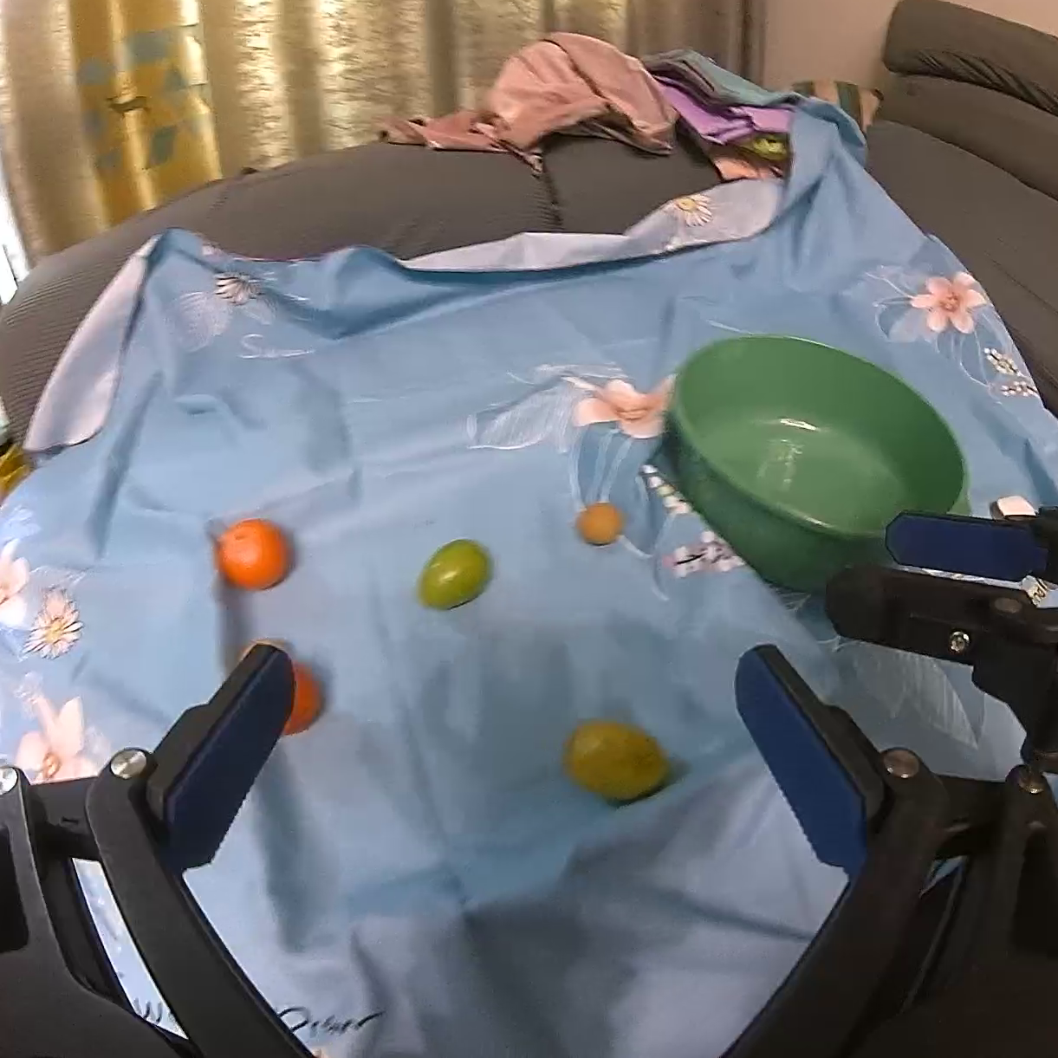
How wide should I open the fingers to get around the green fruit seen at (x=455, y=575)? (Unit: centimeters) Number only. 4.6
How far apart, point to point, are the orange fruit seen at (x=252, y=548) and the green fruit seen at (x=455, y=575)? (Unit: centimeters) Number only. 12.9
depth of the orange fruit seen at (x=252, y=548)
(Unit: centimeters) Number only. 29.4
Checking: how far is the blue flowered cloth from my camera right now? (Unit: centimeters) Number only. 18.2
Tell me how far into the scene the green bowl sits, measured from the camera. (Unit: centimeters) Number only. 37.0
